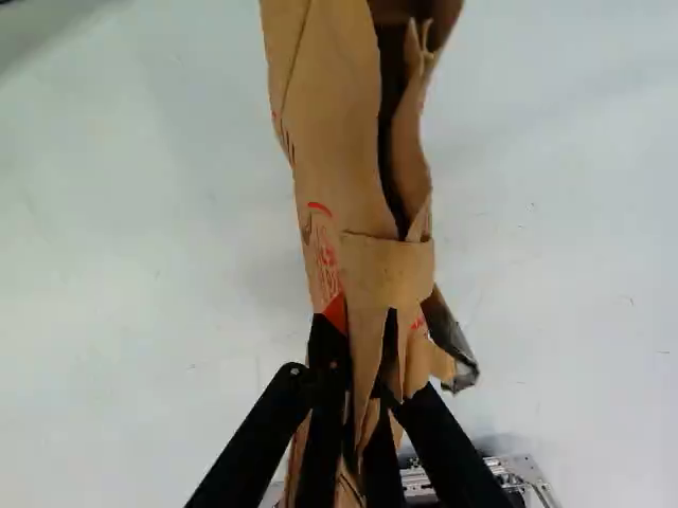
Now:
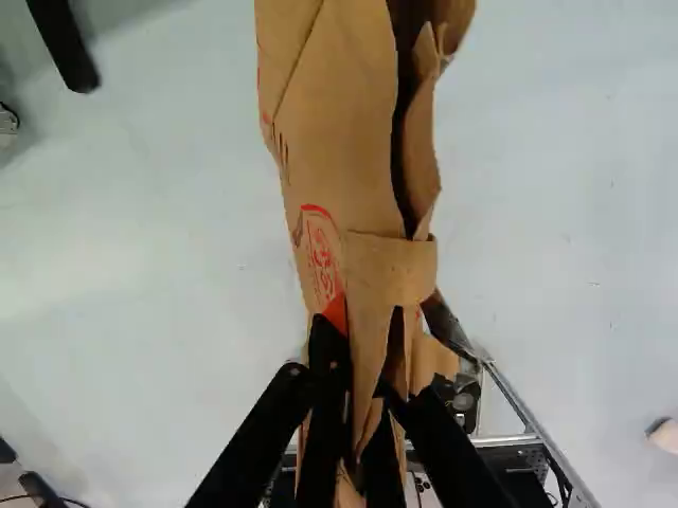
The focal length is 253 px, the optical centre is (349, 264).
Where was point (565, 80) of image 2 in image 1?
[617, 93]
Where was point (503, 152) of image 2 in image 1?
[539, 196]
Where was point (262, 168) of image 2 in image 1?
[206, 240]
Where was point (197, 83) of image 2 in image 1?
[107, 135]
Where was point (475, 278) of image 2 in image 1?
[509, 360]
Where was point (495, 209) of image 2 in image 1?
[531, 270]
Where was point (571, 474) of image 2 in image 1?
out of view
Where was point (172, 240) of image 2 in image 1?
[101, 337]
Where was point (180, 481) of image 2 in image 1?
out of view
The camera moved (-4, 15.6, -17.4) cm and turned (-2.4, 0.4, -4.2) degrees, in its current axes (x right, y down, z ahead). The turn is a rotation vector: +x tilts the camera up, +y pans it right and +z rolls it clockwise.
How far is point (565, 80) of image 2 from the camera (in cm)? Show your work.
Match in image 1: (617, 93)
Lens distortion: too large to triangulate
Depth ≈ 54.8 cm
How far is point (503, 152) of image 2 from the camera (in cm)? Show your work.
Match in image 1: (539, 196)
Lens distortion: small
Corrected for the turn = (539, 196) rotated by (2.4, -0.4, 4.2) degrees = (543, 199)
Disparity in y = 199 - 152 = 47 px
Pixels from centre = 199 - 264 = -65 px
Depth = (focal length * move down - pixels from centre * move ahead) / disparity = (253 * 15.6 - (-65) * (-17.4)) / 47 = (3946.8 - 1131) / 47 = 2815.8 / 47 = 59.9 cm
